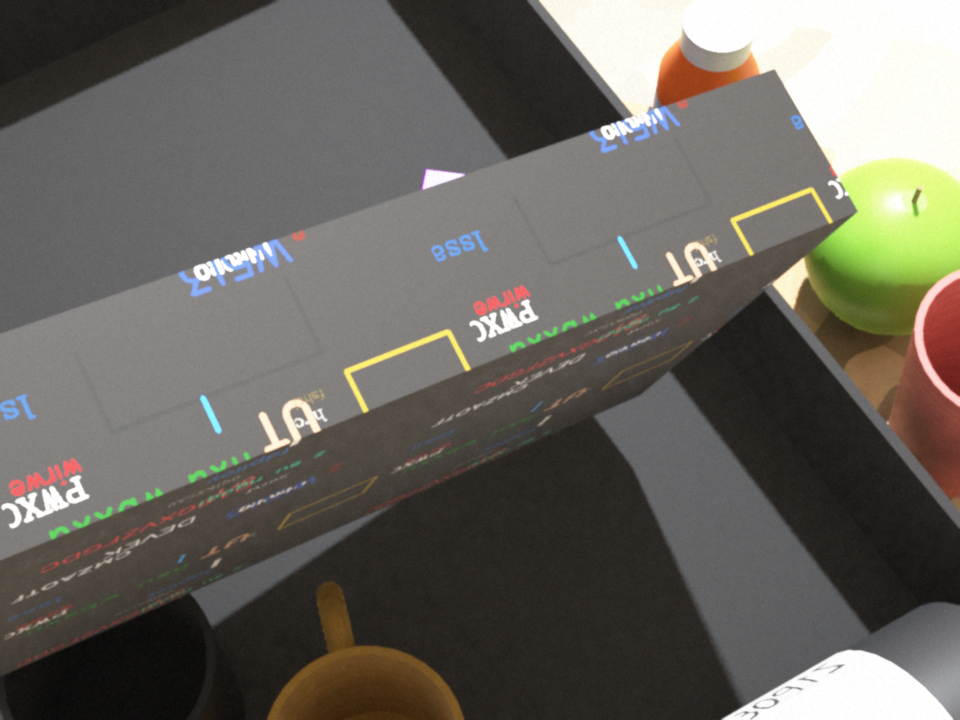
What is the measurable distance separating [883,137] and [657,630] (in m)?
0.274

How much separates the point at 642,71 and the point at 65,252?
289 mm

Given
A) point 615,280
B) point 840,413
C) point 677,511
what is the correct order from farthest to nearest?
point 677,511 → point 840,413 → point 615,280

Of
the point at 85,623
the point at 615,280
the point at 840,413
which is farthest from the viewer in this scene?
the point at 840,413

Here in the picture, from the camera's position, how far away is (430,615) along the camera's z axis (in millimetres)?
633

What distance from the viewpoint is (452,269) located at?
1.442ft

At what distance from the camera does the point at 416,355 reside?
1.399 feet

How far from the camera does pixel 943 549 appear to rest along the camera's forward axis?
1.946ft

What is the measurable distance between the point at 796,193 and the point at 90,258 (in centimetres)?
35.7

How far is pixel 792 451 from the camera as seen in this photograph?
667 millimetres

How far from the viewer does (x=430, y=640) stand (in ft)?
2.062

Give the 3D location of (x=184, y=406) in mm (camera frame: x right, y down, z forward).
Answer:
(-76, 12, 401)

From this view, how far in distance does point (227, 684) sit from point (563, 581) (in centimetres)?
14.7

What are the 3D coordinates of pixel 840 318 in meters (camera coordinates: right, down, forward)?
(0.156, -0.018, 0.677)

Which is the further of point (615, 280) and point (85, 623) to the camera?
point (85, 623)

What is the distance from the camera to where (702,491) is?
0.659 m

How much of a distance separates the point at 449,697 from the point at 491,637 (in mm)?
93

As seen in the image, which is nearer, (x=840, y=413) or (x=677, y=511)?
(x=840, y=413)

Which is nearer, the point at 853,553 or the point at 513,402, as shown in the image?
the point at 513,402

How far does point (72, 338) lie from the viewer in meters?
0.398

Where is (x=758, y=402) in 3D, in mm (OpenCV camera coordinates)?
(121, 18, 678)

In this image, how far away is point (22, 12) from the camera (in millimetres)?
729

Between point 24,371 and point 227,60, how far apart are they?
0.403 m
